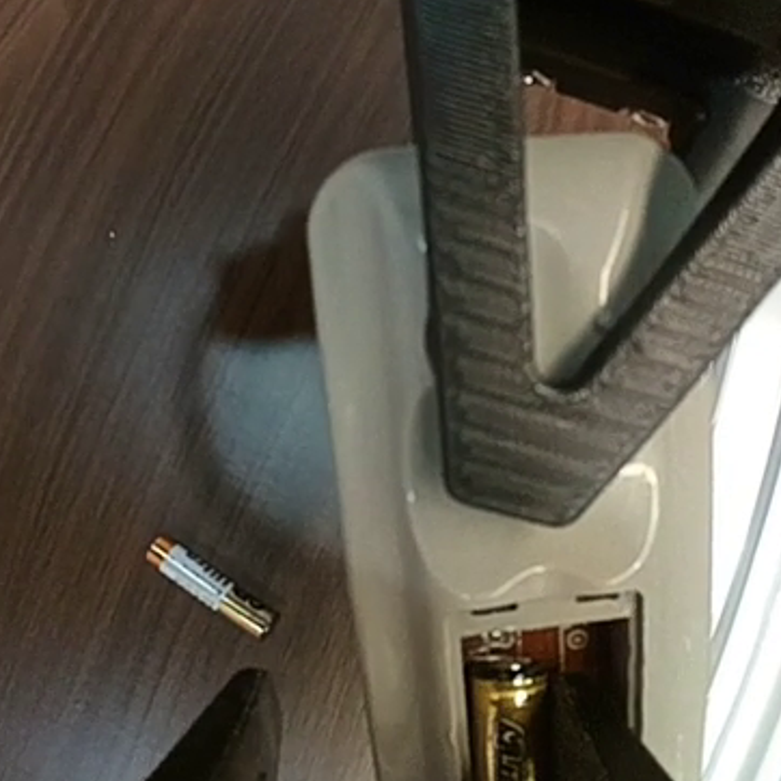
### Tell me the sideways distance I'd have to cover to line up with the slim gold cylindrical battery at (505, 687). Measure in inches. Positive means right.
+0.5

